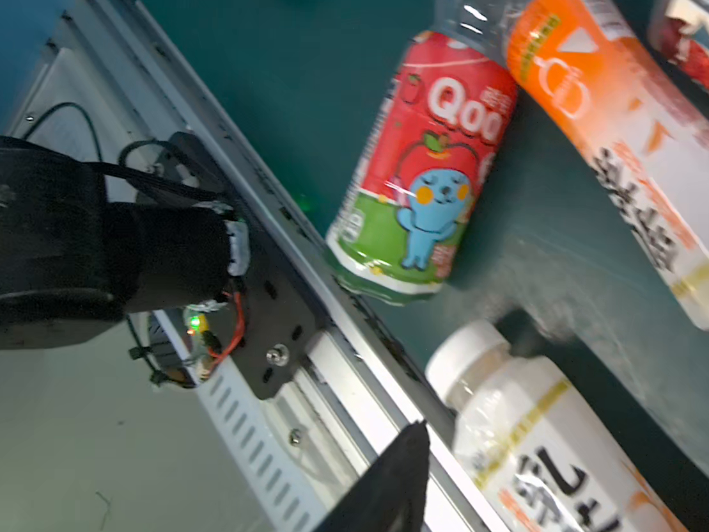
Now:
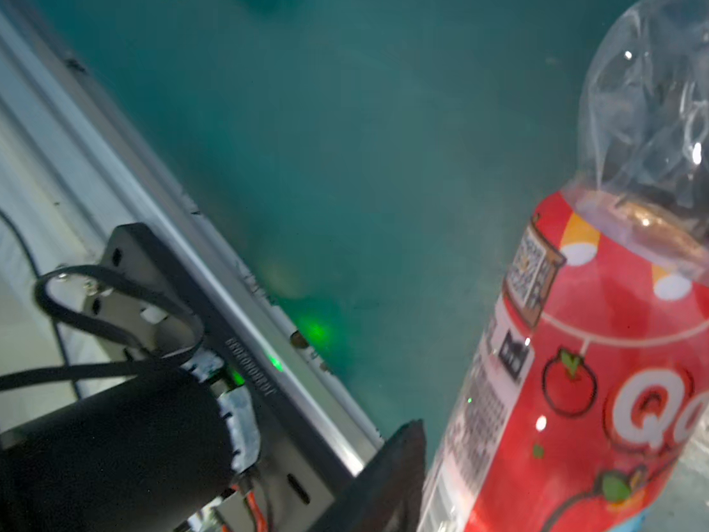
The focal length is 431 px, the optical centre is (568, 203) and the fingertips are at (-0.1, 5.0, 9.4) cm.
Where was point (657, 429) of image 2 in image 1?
[451, 112]
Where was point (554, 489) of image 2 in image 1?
[402, 141]
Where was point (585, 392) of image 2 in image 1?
[417, 90]
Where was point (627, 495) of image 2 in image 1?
[439, 149]
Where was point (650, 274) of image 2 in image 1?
[447, 39]
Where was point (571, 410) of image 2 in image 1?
[411, 100]
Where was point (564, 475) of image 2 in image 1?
[406, 133]
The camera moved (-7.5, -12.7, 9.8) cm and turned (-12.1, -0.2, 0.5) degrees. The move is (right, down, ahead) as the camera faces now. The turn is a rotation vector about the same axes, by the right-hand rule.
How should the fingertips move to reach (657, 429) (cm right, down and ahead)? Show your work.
Match in image 1: (451, 112)
Lens distortion: small
Corrected for the turn = (451, 112) rotated by (12.1, 0.2, -0.5) degrees = (443, 12)
Shift in y = 12 - 429 = -417 px
Pixels from centre = 12 - 203 = -191 px
Depth = (focal length × move down - pixels from centre × move ahead) / shift = (431 × (-12.7) - (-191) × 9.8) / (-417) = (-5473.7 - (-1871.8)) / (-417) = -3601.9 / (-417) = 8.6 cm
Right of the camera ≈ 1.8 cm
Down from the camera ≈ 4.3 cm
Offset = (right, down, depth) - fingertips = (1.8, 4.3, 8.6) - (-0.1, 5.0, 9.4) = (1.9, -0.7, -0.8) cm
Between the fingers? maybe
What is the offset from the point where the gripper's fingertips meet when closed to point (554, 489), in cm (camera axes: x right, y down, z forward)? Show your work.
Match in image 1: (402, 141)
Lens distortion: small
Corrected for the turn = (402, 141) rotated by (12.1, 0.2, -0.5) degrees = (394, 45)
Shift in y = 45 - 489 = -444 px
Pixels from centre = 45 - 203 = -158 px
Depth = (focal length × move down - pixels from centre × move ahead) / shift = (431 × (-12.7) - (-158) × 9.8) / (-444) = (-5473.7 - (-1548.4)) / (-444) = -3925.3 / (-444) = 8.8 cm
Right of the camera ≈ -0.3 cm
Down from the camera ≈ 5.5 cm
Offset = (right, down, depth) - fingertips = (-0.3, 5.5, 8.8) - (-0.1, 5.0, 9.4) = (-0.2, 0.5, -0.6) cm
Between the fingers? yes
